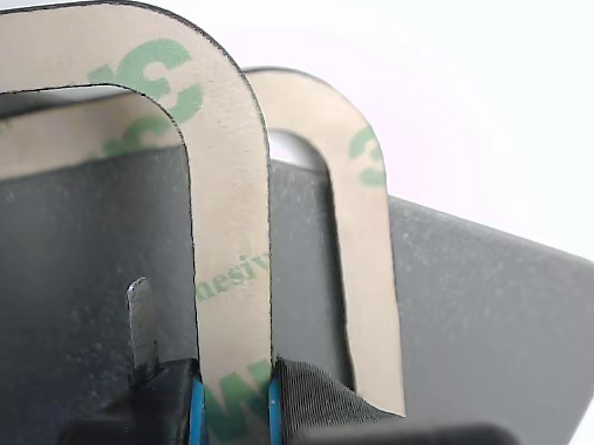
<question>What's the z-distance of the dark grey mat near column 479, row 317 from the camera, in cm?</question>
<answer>Around 17.4 centimetres.</answer>
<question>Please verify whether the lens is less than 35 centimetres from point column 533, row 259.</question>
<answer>Yes.</answer>
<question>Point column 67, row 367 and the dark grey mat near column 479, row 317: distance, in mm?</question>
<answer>Around 90 millimetres.</answer>
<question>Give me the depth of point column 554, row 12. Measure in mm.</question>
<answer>Around 153 millimetres.</answer>
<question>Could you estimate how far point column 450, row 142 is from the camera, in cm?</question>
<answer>Around 16.1 centimetres.</answer>
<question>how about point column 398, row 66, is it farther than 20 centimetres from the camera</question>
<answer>No.</answer>
